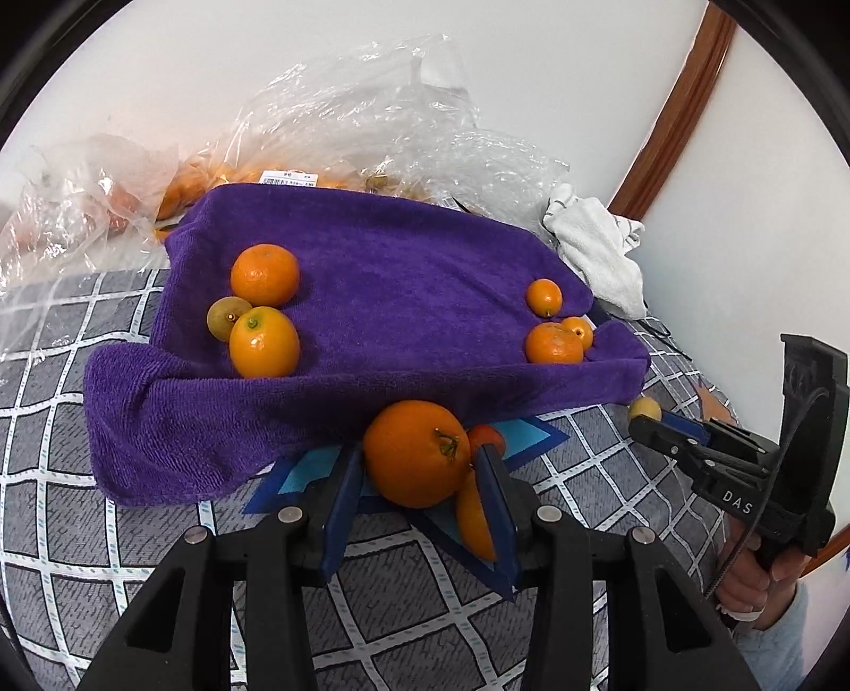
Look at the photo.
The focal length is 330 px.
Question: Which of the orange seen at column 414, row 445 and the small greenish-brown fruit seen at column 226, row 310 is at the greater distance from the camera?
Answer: small greenish-brown fruit

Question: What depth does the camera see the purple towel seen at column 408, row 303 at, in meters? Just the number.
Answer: 0.218

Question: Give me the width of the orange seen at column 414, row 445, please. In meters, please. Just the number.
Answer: 0.037

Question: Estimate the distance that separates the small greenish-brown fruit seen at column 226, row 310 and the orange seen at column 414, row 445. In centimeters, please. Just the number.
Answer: 10.6

